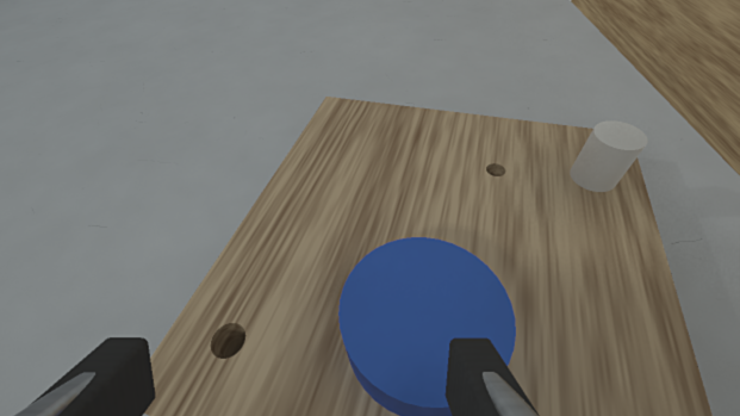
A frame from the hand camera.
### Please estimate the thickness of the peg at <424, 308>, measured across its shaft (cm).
5.4 cm

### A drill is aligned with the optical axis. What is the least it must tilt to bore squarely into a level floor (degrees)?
40 degrees

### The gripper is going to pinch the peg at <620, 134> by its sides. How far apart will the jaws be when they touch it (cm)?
2.0 cm

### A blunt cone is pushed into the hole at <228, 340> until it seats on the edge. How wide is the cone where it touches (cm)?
1.3 cm

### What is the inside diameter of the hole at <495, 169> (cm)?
1.0 cm

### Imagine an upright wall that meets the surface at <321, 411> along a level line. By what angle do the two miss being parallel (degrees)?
90 degrees

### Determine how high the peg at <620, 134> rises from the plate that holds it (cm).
2.6 cm

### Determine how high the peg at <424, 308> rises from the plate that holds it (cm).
2.4 cm

